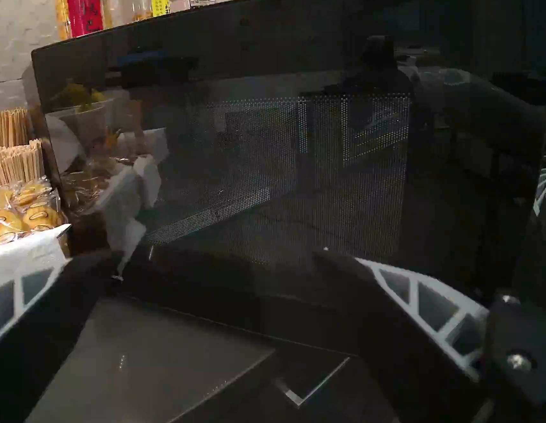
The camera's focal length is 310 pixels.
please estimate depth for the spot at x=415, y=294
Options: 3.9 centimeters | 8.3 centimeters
8.3 centimeters
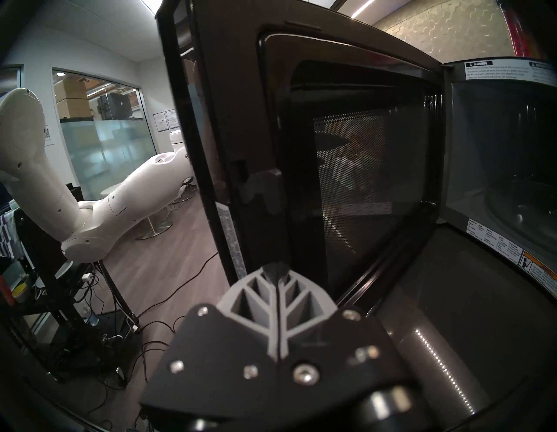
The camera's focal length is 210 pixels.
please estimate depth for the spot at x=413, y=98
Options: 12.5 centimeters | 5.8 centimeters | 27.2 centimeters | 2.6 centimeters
27.2 centimeters
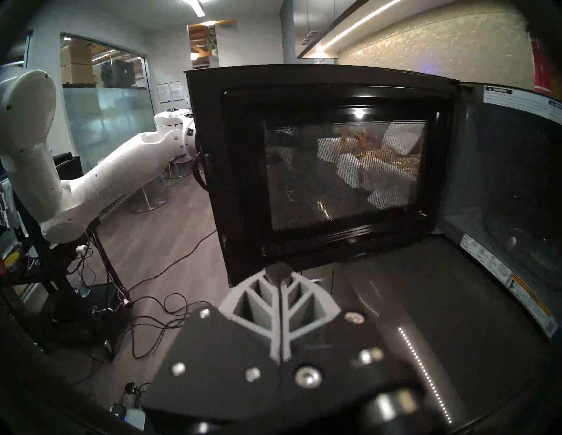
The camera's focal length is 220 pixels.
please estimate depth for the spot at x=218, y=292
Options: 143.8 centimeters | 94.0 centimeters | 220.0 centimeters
143.8 centimeters
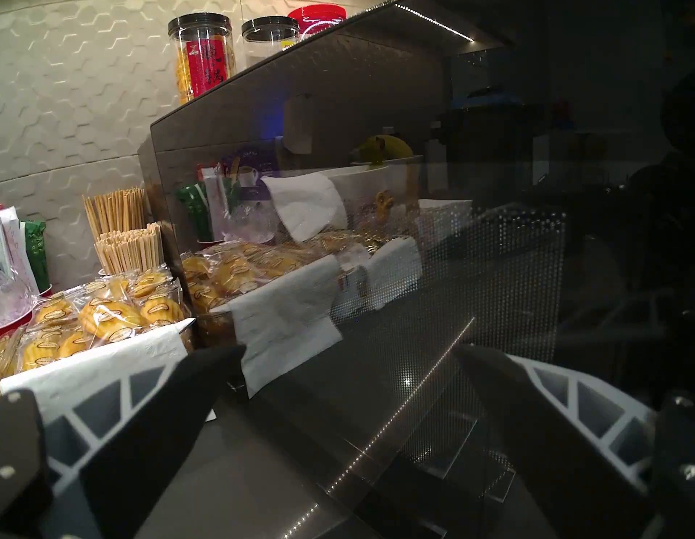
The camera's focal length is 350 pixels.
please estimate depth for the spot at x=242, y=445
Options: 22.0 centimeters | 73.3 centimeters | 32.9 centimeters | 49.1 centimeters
32.9 centimeters
